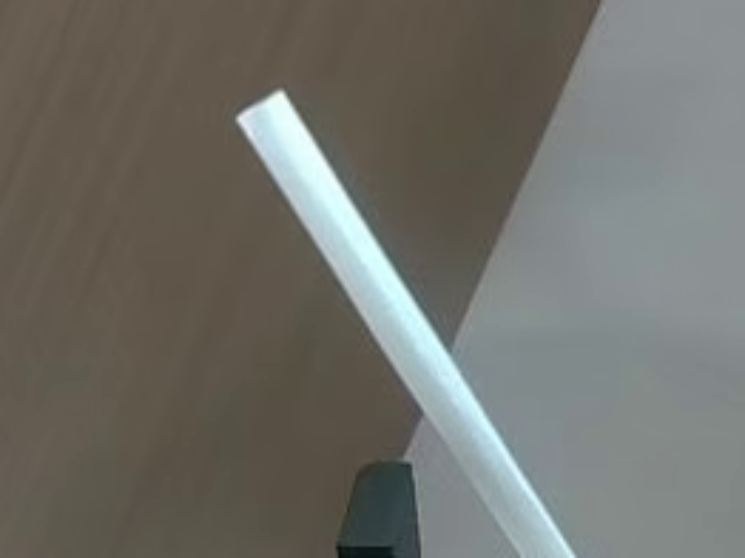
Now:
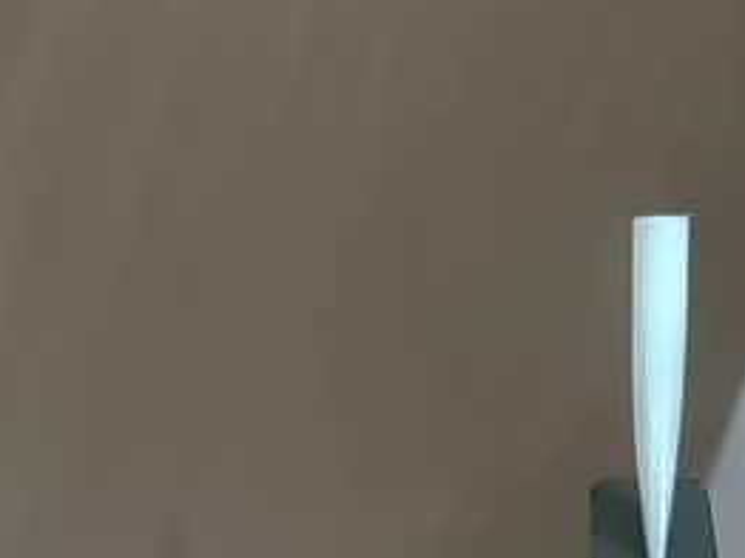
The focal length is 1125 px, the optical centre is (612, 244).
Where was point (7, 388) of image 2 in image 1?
out of view
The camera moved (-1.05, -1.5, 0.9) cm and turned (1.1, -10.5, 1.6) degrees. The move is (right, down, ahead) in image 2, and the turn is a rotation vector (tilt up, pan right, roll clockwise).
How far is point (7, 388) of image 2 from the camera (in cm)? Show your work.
Same point in image 1: out of view, so can't triangulate
Depth by eye ≈ 30.4 cm
